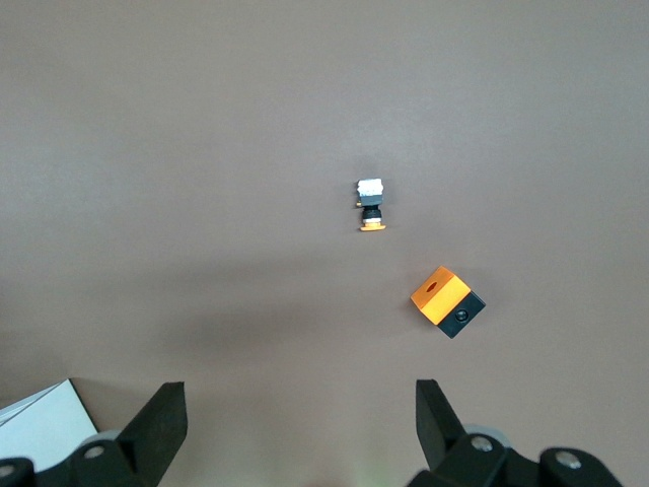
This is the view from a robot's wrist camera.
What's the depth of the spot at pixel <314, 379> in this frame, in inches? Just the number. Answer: 25.8
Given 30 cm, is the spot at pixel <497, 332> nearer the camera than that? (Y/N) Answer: N
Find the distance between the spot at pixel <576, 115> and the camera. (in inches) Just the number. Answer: 23.2
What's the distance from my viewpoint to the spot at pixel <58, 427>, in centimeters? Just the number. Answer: 59.2
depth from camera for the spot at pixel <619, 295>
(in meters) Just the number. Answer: 0.629
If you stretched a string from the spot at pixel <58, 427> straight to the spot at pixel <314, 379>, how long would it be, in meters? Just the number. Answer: 0.398
